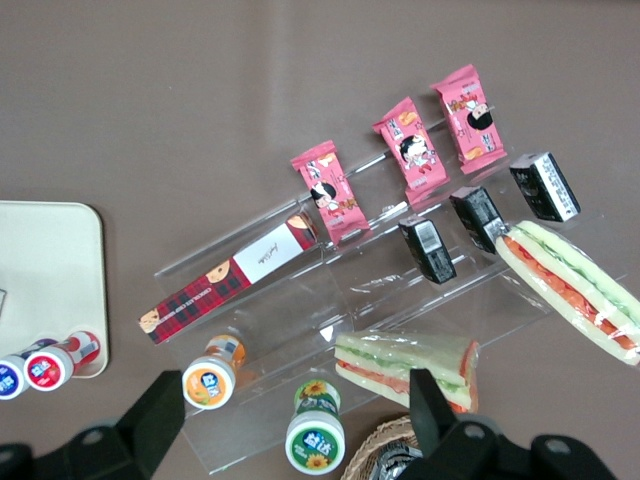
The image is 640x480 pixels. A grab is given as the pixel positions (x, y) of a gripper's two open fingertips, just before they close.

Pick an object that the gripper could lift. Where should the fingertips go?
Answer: [[433, 140], [496, 115]]

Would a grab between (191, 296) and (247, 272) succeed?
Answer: No

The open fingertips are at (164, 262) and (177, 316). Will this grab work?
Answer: No

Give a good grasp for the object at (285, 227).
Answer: [[217, 254], [247, 296]]

